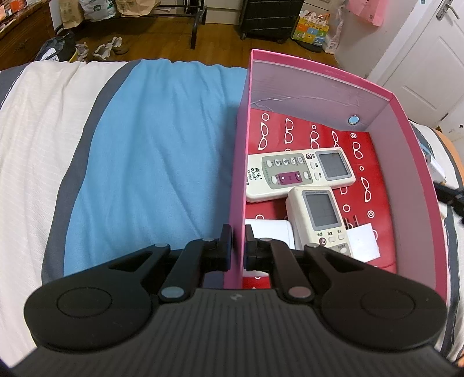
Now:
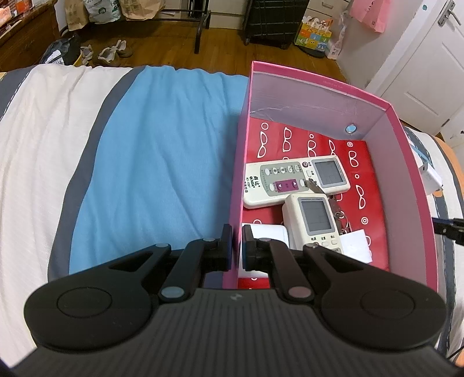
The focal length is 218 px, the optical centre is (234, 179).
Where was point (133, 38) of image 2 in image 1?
[129, 35]
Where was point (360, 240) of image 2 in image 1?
[367, 235]
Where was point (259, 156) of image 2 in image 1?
[260, 148]
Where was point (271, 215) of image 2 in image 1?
[274, 209]
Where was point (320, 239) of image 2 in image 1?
[327, 234]
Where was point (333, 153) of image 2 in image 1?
[336, 144]
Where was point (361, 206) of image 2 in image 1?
[367, 199]
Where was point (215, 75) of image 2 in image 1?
[213, 67]
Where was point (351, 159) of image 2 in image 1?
[355, 150]
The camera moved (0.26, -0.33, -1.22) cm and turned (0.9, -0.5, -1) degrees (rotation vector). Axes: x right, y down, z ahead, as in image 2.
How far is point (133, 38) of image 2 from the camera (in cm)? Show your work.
In image 1: (129, 35)
Lens distortion: too large to triangulate
Depth by eye ~ 107.0 cm
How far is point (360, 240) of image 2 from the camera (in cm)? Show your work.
In image 1: (367, 235)
Lens distortion: too large to triangulate
Depth by eye ~ 20.7 cm
